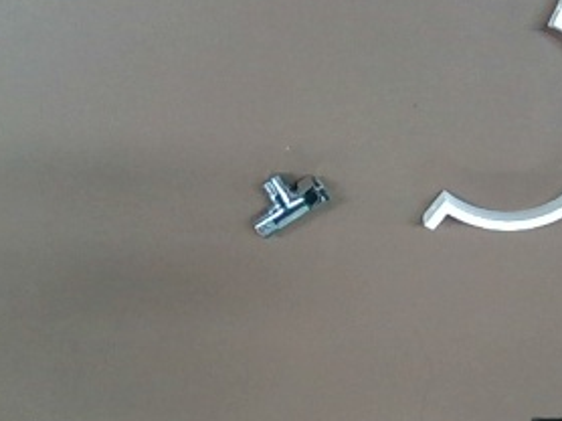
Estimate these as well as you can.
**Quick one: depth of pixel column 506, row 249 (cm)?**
57.8 centimeters.

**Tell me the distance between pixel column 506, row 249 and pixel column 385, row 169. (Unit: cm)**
10.9 centimeters.

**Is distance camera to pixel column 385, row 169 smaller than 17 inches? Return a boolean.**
False

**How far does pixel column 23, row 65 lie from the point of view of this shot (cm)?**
59.8 centimeters.

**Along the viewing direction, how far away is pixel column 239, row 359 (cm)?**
62.8 centimeters.

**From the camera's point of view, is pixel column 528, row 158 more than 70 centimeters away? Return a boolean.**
False

